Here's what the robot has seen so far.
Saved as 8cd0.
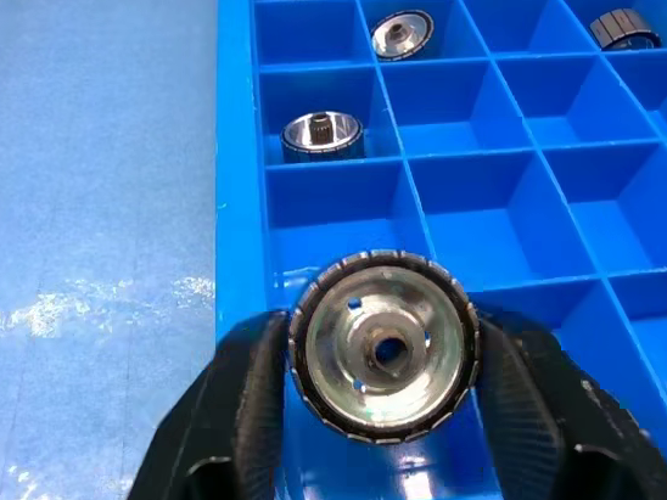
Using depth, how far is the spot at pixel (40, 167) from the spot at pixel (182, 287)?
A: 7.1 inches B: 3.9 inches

B

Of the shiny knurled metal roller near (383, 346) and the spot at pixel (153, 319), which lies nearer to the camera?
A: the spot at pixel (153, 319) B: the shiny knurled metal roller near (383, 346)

B

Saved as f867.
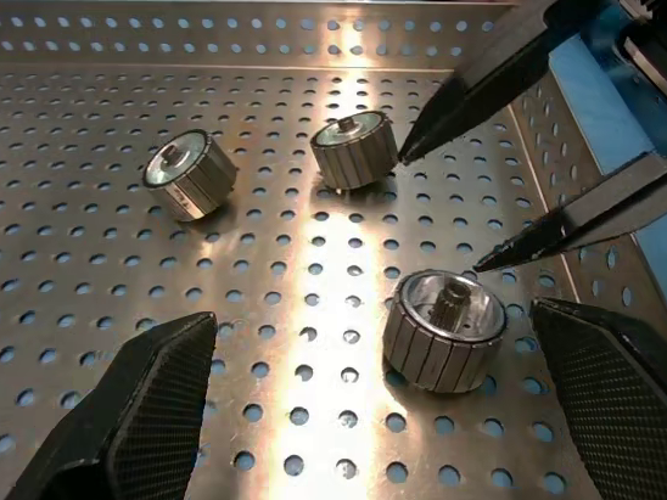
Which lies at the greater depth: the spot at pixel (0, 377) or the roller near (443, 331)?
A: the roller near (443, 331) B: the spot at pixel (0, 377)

B

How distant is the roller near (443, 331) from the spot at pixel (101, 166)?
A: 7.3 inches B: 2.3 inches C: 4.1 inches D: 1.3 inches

A

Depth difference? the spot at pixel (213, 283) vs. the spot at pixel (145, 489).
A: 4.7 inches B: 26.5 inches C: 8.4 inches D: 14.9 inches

A

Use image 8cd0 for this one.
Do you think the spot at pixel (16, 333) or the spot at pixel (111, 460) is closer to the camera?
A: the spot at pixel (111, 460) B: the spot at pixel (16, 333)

A

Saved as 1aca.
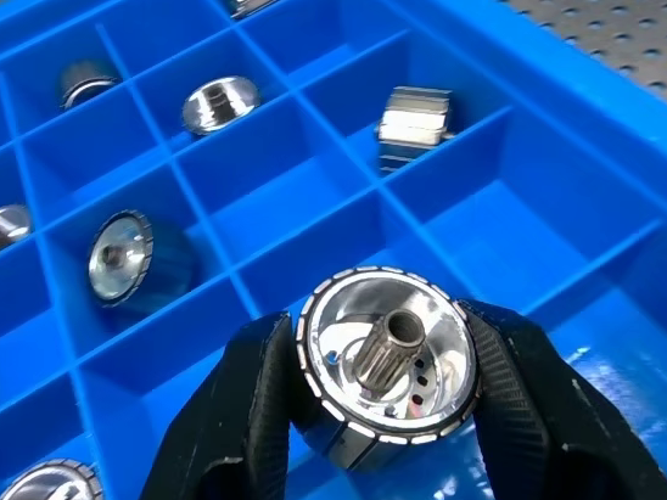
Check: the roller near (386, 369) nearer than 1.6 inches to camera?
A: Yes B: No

B

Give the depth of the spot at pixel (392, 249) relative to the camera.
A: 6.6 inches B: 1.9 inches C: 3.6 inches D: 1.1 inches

A

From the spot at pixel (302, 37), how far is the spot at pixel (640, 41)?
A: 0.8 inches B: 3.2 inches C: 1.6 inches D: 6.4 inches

D

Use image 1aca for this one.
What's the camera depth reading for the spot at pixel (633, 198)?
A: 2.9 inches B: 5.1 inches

B

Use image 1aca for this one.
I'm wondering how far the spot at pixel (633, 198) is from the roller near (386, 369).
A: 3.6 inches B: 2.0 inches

A

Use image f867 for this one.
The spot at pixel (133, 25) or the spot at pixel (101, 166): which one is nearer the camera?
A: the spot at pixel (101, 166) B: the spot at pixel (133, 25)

A

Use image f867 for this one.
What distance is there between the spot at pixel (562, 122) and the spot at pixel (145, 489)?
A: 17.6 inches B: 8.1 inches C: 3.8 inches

B

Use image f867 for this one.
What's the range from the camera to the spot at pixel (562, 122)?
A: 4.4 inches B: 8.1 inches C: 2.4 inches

B

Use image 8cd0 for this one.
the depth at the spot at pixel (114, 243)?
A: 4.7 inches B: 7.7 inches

B

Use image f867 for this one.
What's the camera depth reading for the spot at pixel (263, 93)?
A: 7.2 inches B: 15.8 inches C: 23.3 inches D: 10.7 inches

D

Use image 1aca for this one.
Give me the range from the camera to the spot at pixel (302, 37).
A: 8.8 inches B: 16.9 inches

A

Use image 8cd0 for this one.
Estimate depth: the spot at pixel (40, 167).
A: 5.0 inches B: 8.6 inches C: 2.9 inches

B

